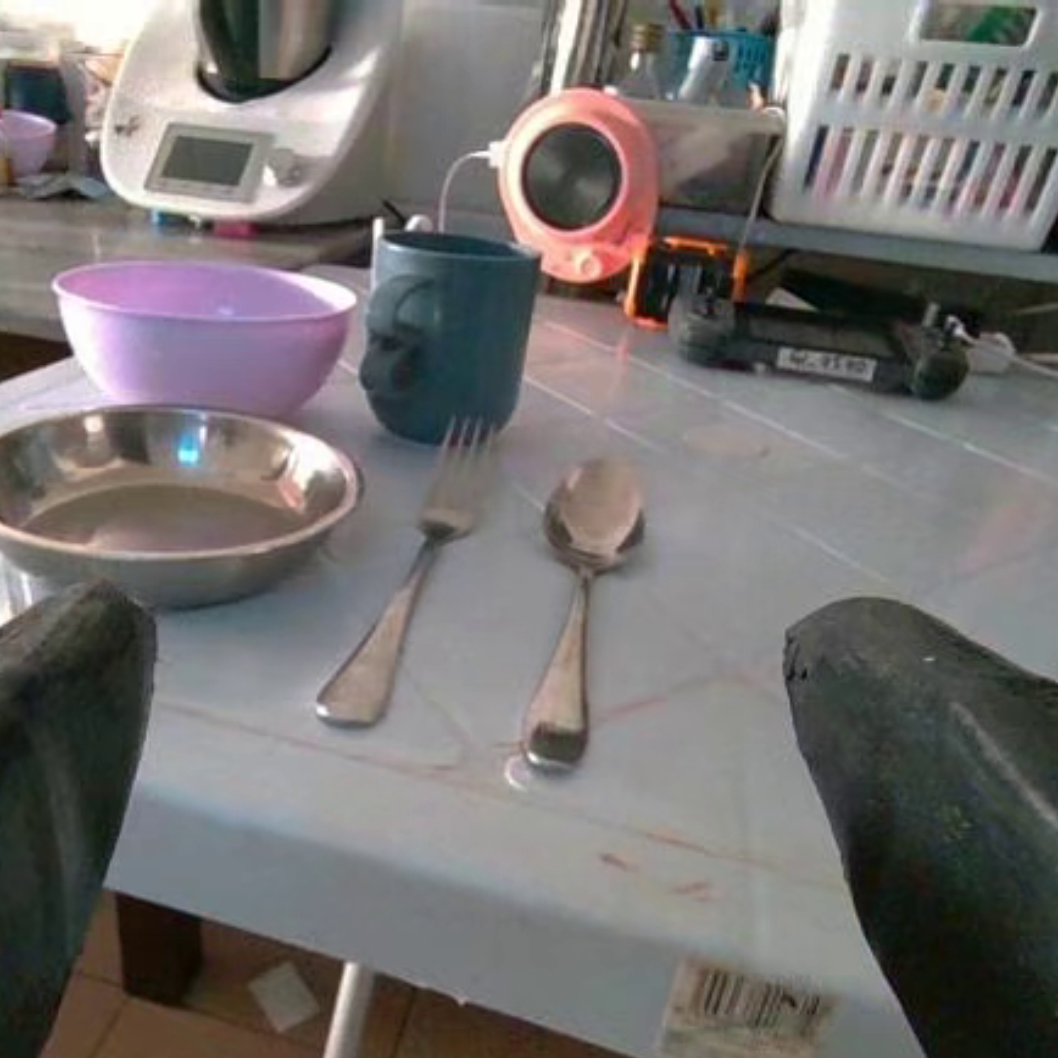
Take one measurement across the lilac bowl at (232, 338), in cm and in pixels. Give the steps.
Actual size ≈ 12.5 cm
Endpoints: (65, 321), (341, 350)
Size in pixels = √((341 - 65)² + (350 - 321)²) = 278 px
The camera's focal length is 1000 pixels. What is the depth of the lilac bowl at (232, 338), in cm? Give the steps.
Depth = focal length × actual size / size in pixels = 1000 × 12.5 / 278 = 45.0 cm
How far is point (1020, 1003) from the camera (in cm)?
6.6
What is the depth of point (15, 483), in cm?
36.4
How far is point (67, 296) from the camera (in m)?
0.438
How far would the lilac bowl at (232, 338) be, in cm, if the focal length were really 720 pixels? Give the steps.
Depth = focal length × actual size / size in pixels = 720 × 12.5 / 278 = 32.4 cm
